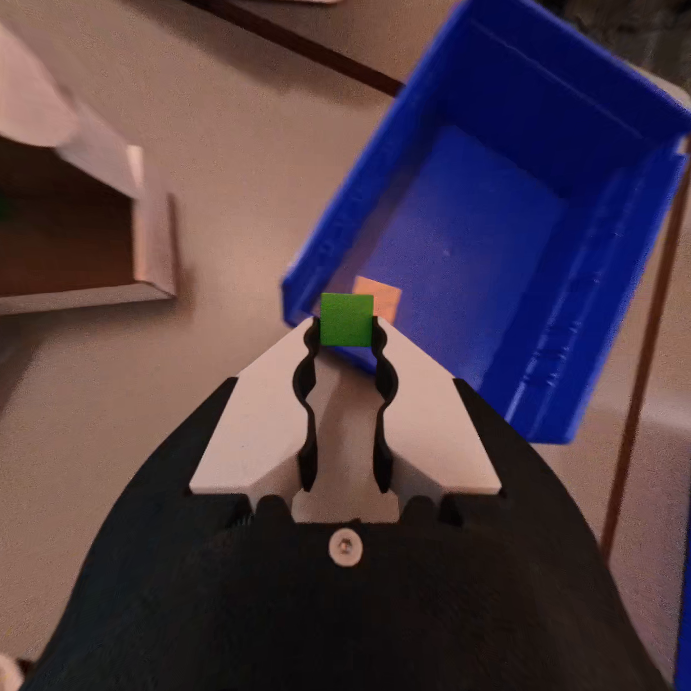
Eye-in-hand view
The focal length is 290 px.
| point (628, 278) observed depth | 209 mm |
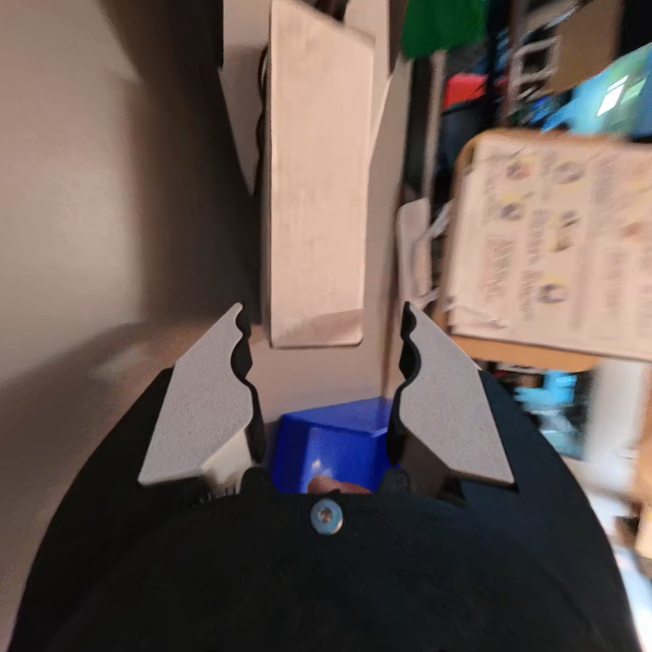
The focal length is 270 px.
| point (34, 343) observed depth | 129 mm |
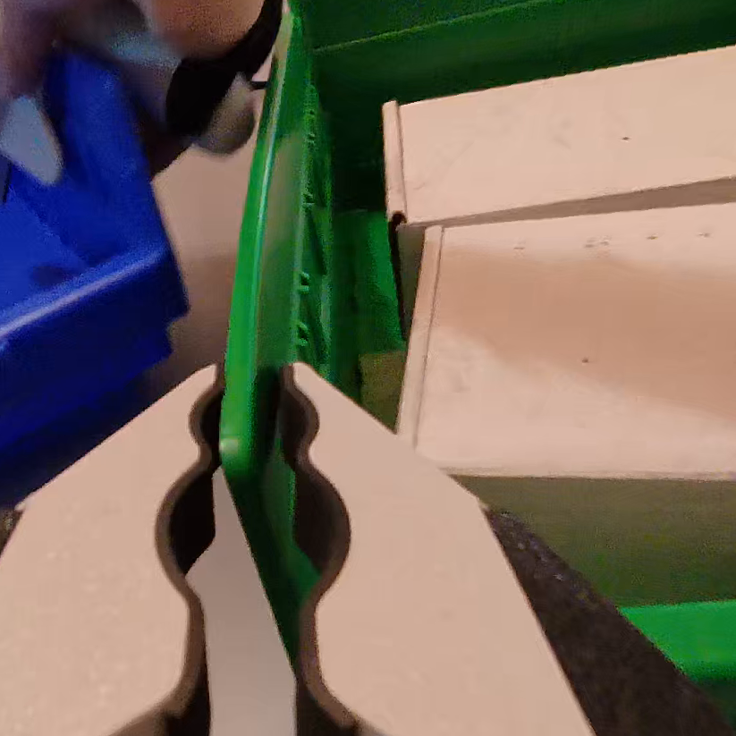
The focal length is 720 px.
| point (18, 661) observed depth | 67 mm |
